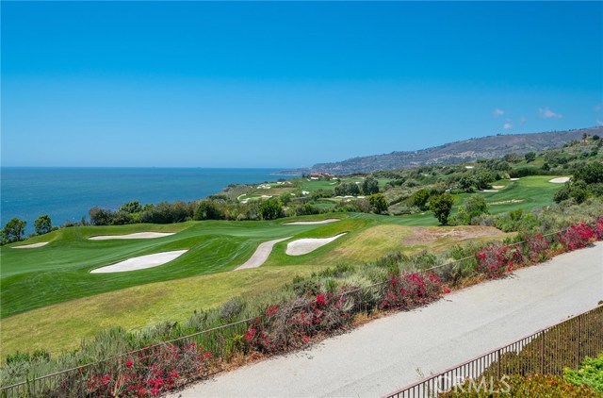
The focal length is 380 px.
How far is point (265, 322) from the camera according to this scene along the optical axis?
332 inches

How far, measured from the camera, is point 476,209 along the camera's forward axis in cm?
3133

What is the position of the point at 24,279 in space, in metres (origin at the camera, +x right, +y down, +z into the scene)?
(-15.29, 4.45, 20.98)

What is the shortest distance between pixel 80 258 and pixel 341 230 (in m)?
20.7

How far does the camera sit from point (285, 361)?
26.1 feet

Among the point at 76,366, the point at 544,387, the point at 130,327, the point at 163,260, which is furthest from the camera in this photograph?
the point at 163,260

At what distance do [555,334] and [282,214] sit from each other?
45941 mm

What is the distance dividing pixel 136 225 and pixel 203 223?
757 cm

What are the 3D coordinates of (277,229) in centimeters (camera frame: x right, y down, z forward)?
(-248, 316, 3922)

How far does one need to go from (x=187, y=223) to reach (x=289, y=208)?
18.1 metres

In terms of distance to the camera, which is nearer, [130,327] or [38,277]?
[130,327]

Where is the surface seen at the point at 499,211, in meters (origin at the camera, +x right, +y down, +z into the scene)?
(18.50, 1.19, 35.41)

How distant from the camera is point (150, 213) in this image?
158 feet

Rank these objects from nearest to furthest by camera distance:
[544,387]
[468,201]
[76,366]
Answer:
[544,387] < [76,366] < [468,201]

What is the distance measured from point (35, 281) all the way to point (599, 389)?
24.1 meters

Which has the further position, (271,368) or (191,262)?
(191,262)

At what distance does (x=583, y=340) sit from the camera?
7.78 meters

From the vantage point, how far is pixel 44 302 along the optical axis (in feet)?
58.2

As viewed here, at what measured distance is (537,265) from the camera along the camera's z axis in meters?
14.6

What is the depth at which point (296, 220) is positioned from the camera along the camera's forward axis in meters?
44.9

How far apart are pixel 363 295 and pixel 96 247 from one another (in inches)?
1253

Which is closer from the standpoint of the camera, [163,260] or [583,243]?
[583,243]

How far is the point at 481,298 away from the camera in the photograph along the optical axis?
11.3m
